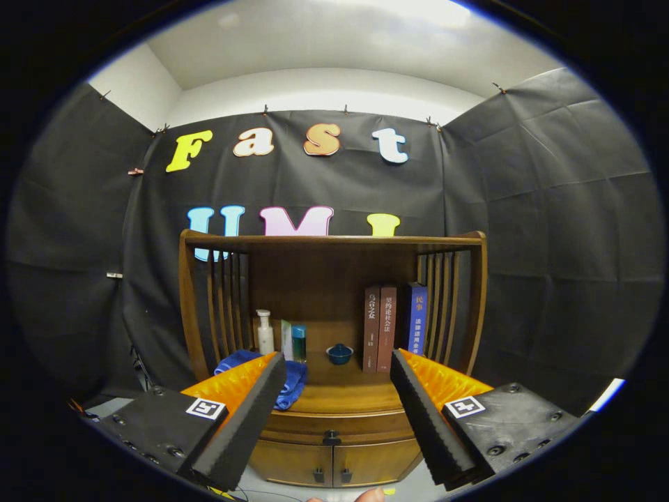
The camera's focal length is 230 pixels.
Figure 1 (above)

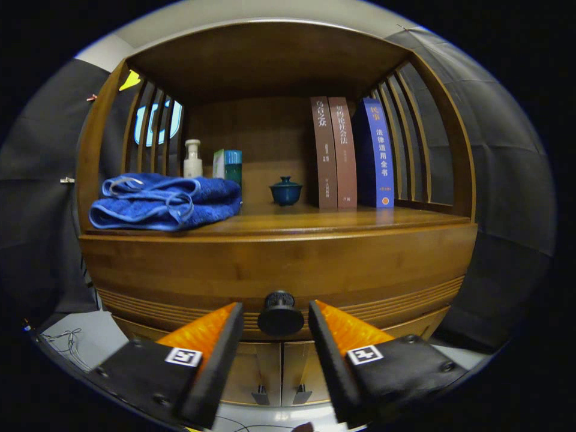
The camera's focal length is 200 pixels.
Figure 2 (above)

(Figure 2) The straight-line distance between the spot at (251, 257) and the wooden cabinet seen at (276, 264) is 0.9 inches.
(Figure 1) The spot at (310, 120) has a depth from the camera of 45.9 inches.
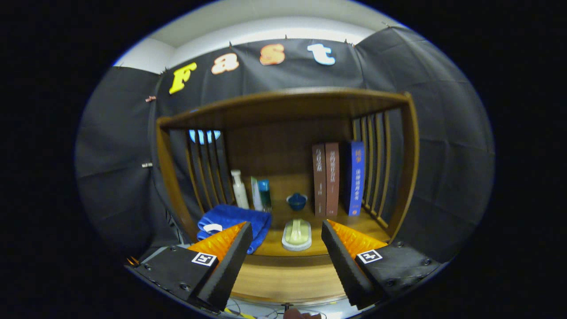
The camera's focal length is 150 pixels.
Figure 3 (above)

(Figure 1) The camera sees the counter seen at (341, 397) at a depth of 15.5 inches.
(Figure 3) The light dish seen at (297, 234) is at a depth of 12.1 inches.
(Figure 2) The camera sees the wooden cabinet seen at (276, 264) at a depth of 6.2 inches.
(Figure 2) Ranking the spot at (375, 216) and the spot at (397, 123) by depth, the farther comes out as the spot at (397, 123).
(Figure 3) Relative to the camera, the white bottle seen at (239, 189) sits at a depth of 19.2 inches.
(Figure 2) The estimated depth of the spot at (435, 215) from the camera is 9.1 inches.
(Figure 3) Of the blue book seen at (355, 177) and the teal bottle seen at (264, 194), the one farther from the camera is the teal bottle.
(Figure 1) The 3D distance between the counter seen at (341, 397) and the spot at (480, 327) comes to 13.0 inches.
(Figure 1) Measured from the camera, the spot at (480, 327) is 13.0 inches away.
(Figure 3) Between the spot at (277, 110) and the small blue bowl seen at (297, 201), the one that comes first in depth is the spot at (277, 110).
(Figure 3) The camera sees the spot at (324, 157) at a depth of 15.7 inches.
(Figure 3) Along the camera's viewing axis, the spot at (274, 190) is 23.3 inches out.
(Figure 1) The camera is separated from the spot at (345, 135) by 45.8 inches.
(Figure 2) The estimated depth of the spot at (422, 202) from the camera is 11.7 inches.
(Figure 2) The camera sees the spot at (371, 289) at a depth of 6.4 inches.
